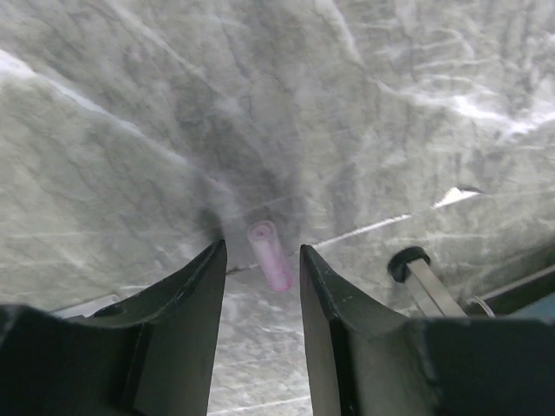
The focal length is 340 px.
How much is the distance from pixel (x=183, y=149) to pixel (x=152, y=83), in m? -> 0.025 m.
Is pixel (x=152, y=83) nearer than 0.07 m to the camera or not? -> Nope.
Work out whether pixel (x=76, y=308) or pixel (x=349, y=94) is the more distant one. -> Pixel (x=76, y=308).
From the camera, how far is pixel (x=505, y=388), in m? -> 0.029 m.
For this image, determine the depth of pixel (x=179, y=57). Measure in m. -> 0.102 m.
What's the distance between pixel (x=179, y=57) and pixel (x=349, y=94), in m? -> 0.059 m.
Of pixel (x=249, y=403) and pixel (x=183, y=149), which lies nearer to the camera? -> Pixel (x=183, y=149).
